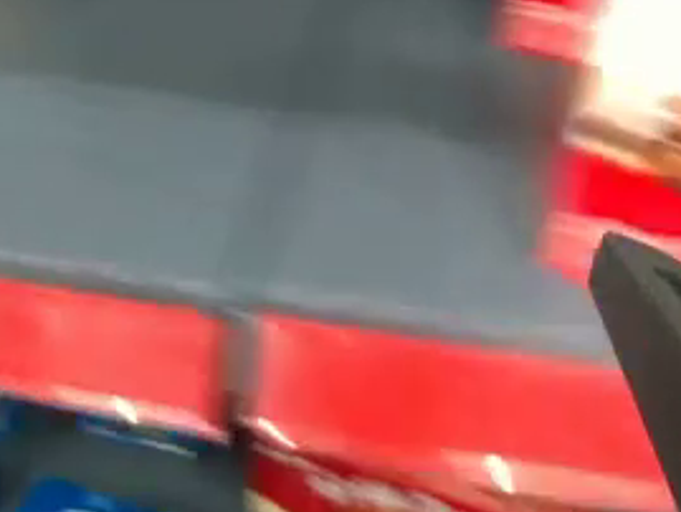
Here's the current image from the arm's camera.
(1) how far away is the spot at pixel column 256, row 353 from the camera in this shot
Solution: 29.3 centimetres
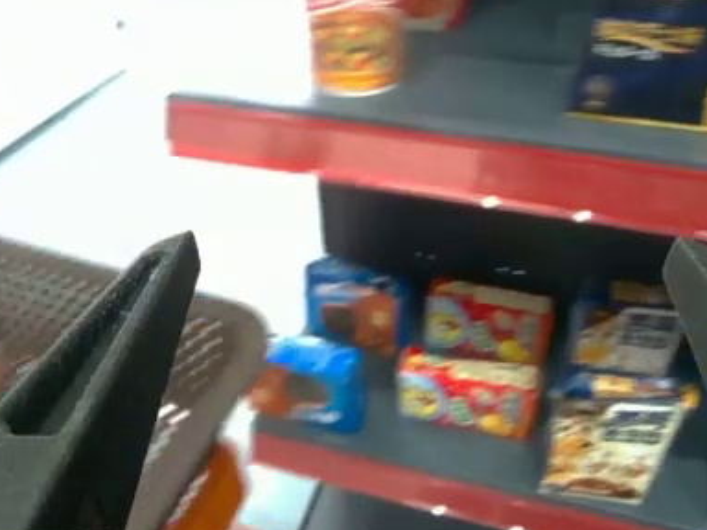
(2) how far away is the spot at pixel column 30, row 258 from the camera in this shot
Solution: 39.3 centimetres
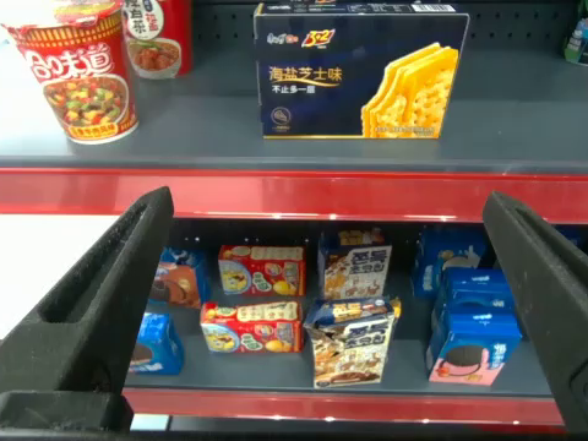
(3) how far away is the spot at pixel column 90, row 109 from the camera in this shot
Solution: 33.8 centimetres
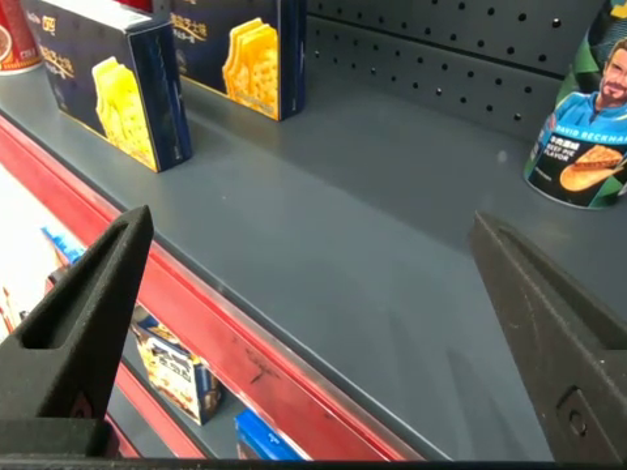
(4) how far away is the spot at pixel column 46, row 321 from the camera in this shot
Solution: 8.2 centimetres
